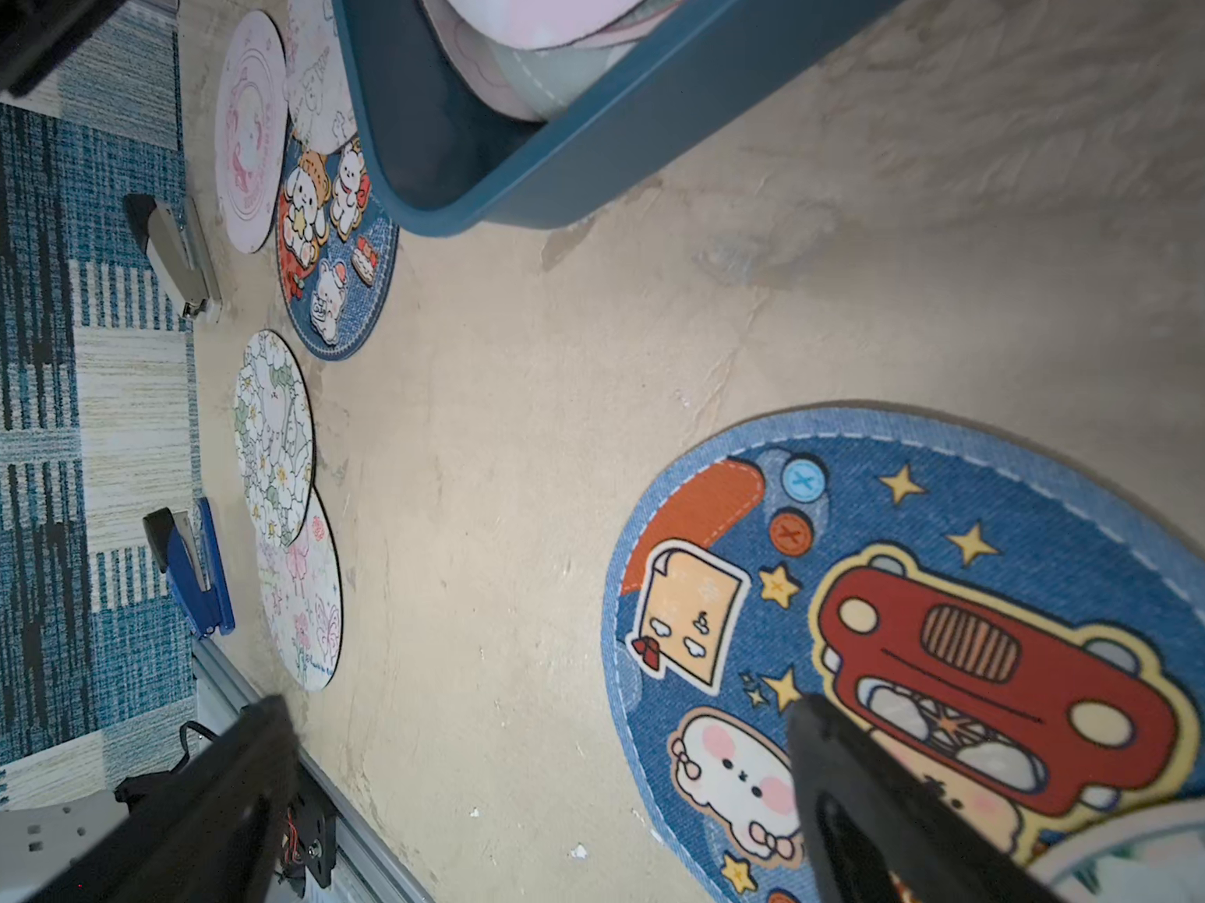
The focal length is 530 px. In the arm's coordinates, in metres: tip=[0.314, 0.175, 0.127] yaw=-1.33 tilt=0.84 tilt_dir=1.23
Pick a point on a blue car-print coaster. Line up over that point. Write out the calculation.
Blue car-print coaster: at (937, 618)
Going straight down, the gripper lands at: (771, 586)
Offset right in the image ≈ 0.044 m
Offset up in the image ≈ 0.000 m
Image right, in the arm's axes = (cos(yaw), sin(yaw)) = (cos(-1.33), sin(-1.33)) = (0.238, -0.971)
Image up, in the arm's axes = (-sin(yaw), cos(yaw)) = (0.971, 0.238)
Move = offset right × image right + offset up × image up = 0.044 × (0.238, -0.971) + 0.000 × (0.971, 0.238) = (0.010, -0.043) m
New position = tip + move = (0.314, 0.175) + (0.010, -0.043) = (0.324, 0.132) m
Length of the move = √(0.010² + (-0.043)²) = 0.044 m
Lined up before the move (within 0.02 m)? 0.044 ≥ 0.02, so no
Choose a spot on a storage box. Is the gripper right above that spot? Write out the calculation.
Storage box: at (653, 125)
Going straight down, the gripper lands at: (771, 586)
Offset right in the image ≈ -0.017 m
Offset up in the image ≈ 0.128 m
Image right, in the arm's axes = (cos(yaw), sin(yaw)) = (cos(-1.33), sin(-1.33)) = (0.238, -0.971)
Image up, in the arm's axes = (-sin(yaw), cos(yaw)) = (0.971, 0.238)
Move = offset right × image right + offset up × image up = -0.017 × (0.238, -0.971) + 0.128 × (0.971, 0.238) = (0.120, 0.047) m
New position = tip + move = (0.314, 0.175) + (0.120, 0.047) = (0.434, 0.222) m
Length of the move = √(0.120² + 0.047²) = 0.129 m
Lined up (within 0.02 m)? 0.129 ≥ 0.02, so no
